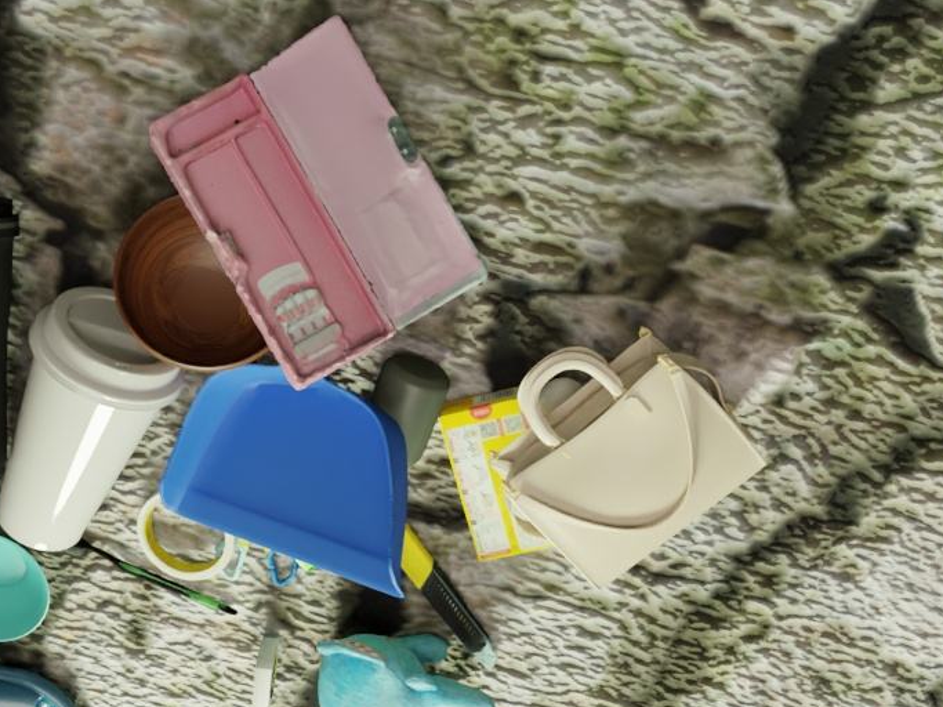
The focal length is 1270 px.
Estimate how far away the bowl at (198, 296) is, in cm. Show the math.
Edges: (147, 209), (239, 366)
Real span parallel to the image plane: about 14.7 cm
Span in the image = sqrt((239 - 147)^2 + (366 - 209)^2) = 182 px
Distance from the camera = focal length * real span / span in the image = 1270 * 14.7 / 182 = 102.6 cm
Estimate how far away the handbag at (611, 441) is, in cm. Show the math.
Edges: (516, 516), (711, 374)
Real span parallel to the image plane: about 19.5 cm
Span in the image = sqrt((711 - 516)^2 + (516 - 374)^2) = 241 px
Distance from the camera = focal length * real span / span in the image = 1270 * 19.5 / 241 = 102.8 cm
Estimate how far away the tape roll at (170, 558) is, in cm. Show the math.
Edges: (137, 516), (225, 567)
Real span parallel to the image plane: about 9.4 cm
Span in the image = sqrt((225 - 137)^2 + (567 - 516)^2) = 102 px
Distance from the camera = focal length * real span / span in the image = 1270 * 9.4 / 102 = 117.0 cm
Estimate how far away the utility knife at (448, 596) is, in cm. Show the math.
Edges: (402, 542), (492, 667)
Real span parallel to the image plane: about 14.4 cm
Span in the image = sqrt((492 - 402)^2 + (667 - 542)^2) = 154 px
Distance from the camera = focal length * real span / span in the image = 1270 * 14.4 / 154 = 118.8 cm
